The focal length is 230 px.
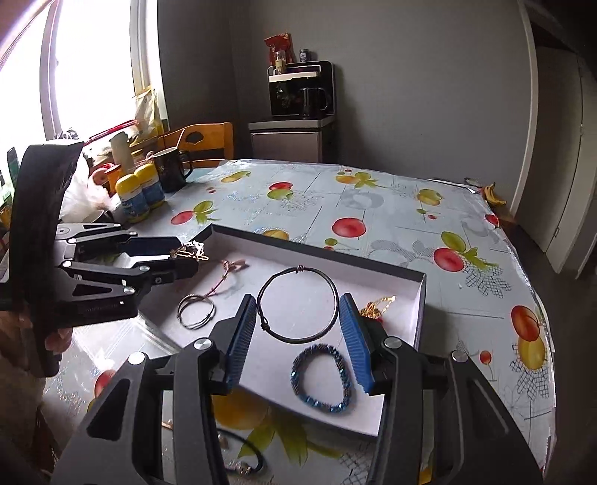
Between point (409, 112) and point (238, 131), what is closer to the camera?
point (409, 112)

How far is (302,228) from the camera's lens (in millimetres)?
368

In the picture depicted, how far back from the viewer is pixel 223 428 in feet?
0.46

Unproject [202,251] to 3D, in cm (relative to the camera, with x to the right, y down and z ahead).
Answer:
(-8.4, 0.6, 19.5)

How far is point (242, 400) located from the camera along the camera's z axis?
0.535 ft

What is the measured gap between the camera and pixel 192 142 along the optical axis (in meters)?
0.81

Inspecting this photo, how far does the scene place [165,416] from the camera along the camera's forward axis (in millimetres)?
141

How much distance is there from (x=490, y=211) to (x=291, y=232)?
455 mm

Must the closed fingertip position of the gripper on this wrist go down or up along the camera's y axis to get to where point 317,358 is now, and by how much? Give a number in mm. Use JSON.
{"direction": "down", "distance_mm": 67}

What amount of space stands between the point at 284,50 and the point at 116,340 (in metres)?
1.49

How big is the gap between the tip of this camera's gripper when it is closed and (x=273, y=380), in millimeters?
98

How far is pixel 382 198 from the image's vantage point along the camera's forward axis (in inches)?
17.11

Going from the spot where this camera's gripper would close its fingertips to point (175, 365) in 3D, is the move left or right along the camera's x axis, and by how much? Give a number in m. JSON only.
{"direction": "left", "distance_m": 0.041}

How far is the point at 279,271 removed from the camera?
0.28 metres

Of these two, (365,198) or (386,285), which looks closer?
(386,285)

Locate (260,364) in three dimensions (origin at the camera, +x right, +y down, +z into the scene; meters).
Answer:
(-0.033, 0.110, 0.190)

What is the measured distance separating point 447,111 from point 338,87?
65.4 centimetres

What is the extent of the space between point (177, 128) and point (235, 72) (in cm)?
64.5

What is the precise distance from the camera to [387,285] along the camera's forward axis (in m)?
0.24

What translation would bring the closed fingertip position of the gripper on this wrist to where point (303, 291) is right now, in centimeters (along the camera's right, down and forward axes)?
(0.8, 1.6, 13.0)

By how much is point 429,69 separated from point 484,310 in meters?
1.31

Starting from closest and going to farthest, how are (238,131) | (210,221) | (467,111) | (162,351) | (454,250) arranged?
(162,351)
(454,250)
(210,221)
(467,111)
(238,131)

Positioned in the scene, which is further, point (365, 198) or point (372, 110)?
point (372, 110)

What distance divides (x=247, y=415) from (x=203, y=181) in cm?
59.0

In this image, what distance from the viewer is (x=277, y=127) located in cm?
105.0

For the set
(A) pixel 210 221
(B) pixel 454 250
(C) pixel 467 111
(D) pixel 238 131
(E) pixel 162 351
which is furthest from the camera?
(D) pixel 238 131

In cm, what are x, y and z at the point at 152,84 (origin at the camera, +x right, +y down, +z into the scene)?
(-70.6, -78.7, 75.4)
